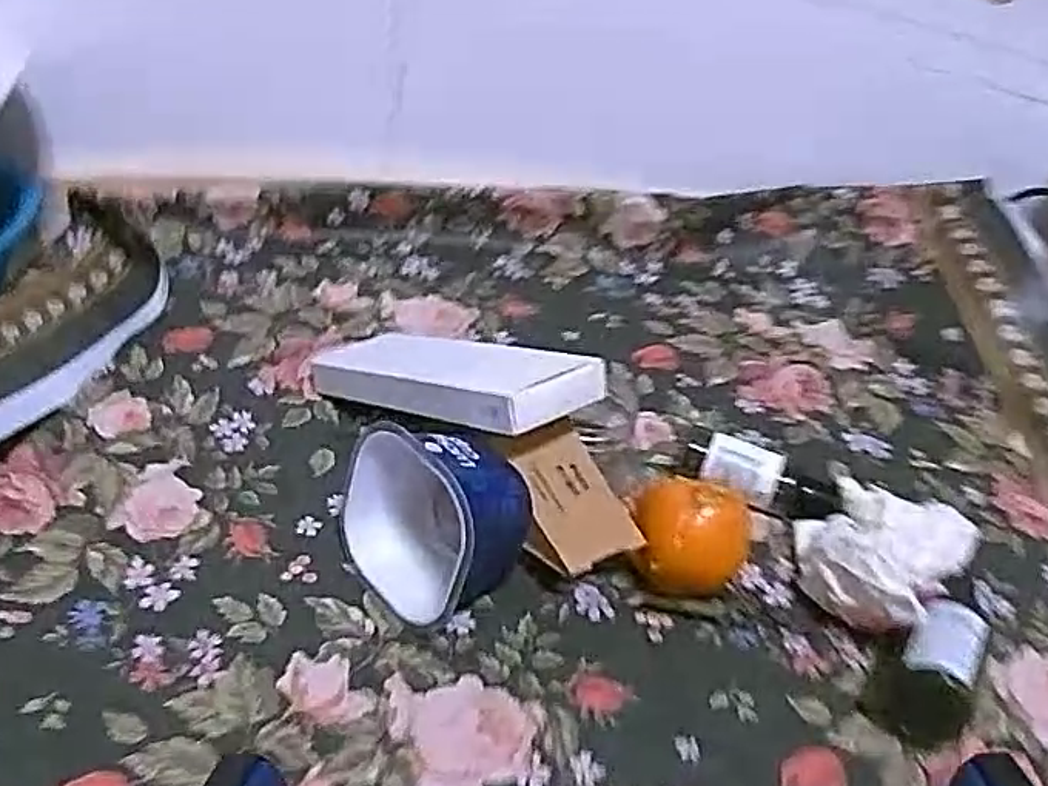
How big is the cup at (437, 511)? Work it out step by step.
Actual span ≈ 7.3 cm
Edge pixels: (422, 624), (449, 432)
Span in pixels = √((449 − 422)² + (624 − 432)²) = 194 px
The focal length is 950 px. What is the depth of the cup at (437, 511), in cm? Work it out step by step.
Distance from the camera = focal length × actual span ÷ span in pixels = 950 × 7.3 ÷ 194 = 35.7 cm
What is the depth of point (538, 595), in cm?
37.0
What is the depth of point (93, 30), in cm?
42.9
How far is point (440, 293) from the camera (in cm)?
52.0
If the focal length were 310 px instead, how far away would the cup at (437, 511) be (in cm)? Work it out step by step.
Distance from the camera = focal length × actual span ÷ span in pixels = 310 × 7.3 ÷ 194 = 11.7 cm
